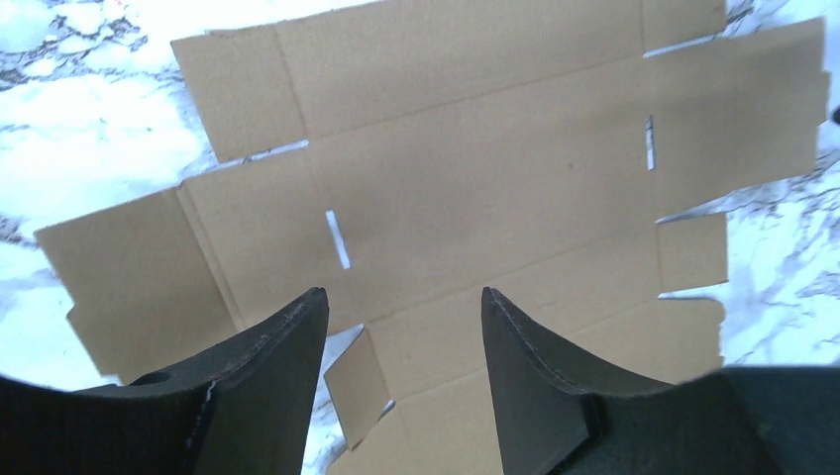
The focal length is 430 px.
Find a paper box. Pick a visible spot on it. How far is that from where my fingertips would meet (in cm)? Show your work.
Where the fingertips would meet: pixel (402, 296), depth ≈ 14.9 cm
Paper box: pixel (475, 168), depth ≈ 21.0 cm
Forward = object depth - fingertip depth = 21.0 - 14.9 = 6.1 cm
Right of the fingertips ≈ 3.3 cm
Down from the fingertips ≈ -5.5 cm
Straight-line distance = √(forward² + right² + down²) = √(6.1² + 3.3² + (-5.5)²) = 8.9 cm
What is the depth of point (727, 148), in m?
0.250
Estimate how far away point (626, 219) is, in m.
0.243
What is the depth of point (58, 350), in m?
0.181
